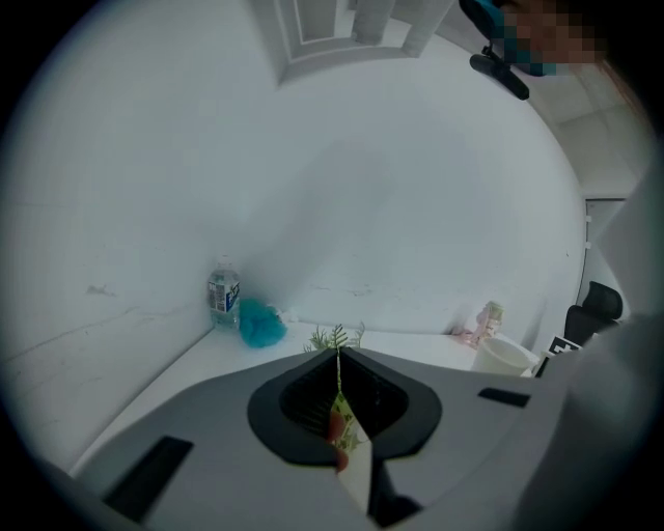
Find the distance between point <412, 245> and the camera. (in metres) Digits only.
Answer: 0.465
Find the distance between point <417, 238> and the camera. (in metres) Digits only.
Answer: 0.461
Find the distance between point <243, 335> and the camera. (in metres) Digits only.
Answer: 0.338
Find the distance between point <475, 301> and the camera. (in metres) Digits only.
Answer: 0.514
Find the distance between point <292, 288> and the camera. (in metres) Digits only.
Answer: 0.476
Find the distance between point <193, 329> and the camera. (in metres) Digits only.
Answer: 0.273
